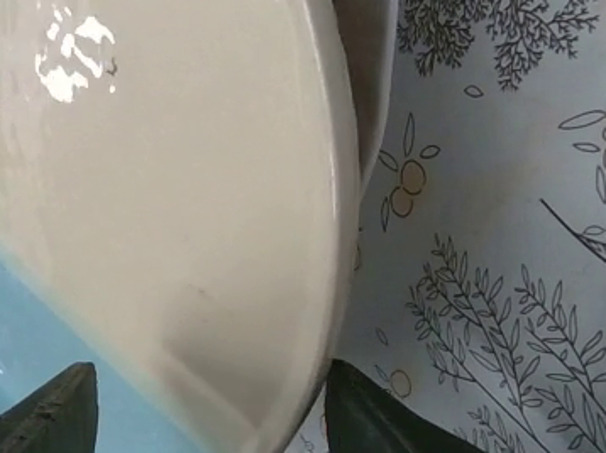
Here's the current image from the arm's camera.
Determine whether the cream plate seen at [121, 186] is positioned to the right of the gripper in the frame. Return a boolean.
False
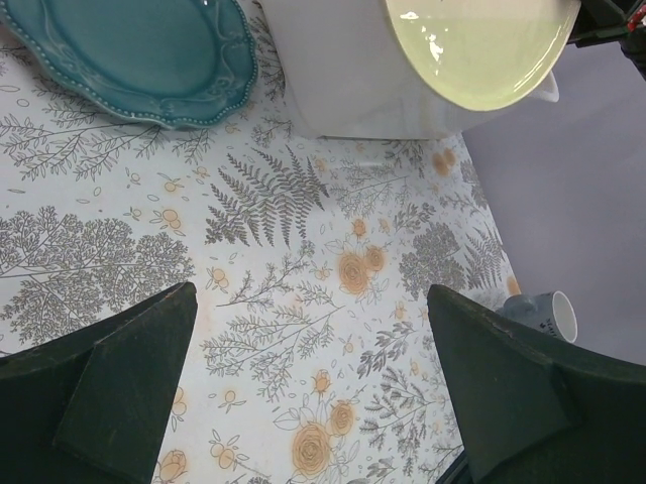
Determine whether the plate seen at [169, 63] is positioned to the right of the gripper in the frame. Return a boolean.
False
